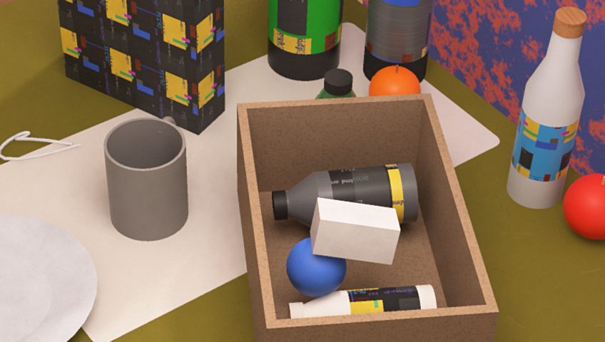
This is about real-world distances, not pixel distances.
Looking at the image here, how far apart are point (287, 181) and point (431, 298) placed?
9.36 inches

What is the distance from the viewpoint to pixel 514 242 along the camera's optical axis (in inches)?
51.92

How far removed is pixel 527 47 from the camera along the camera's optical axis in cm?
174.6

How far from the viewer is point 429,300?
1.189 metres

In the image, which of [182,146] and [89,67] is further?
[89,67]

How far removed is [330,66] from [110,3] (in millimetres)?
282

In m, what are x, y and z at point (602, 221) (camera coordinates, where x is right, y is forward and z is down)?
(0.304, 1.285, 0.052)

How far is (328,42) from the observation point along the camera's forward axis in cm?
148.0

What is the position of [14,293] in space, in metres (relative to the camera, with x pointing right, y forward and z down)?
(-0.281, 1.238, 0.120)

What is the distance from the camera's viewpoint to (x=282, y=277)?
126.6 centimetres

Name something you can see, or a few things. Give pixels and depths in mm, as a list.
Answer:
- mug (150, 190): 1255 mm
- block (354, 231): 1149 mm

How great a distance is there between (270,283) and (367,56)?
472mm

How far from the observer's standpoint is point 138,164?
133.3 cm

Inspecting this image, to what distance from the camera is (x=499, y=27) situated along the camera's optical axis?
177.9 cm

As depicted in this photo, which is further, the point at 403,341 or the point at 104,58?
the point at 104,58

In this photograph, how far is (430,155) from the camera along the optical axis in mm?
1281

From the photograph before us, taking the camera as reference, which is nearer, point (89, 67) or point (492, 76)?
point (89, 67)

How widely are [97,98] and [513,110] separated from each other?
0.647 meters
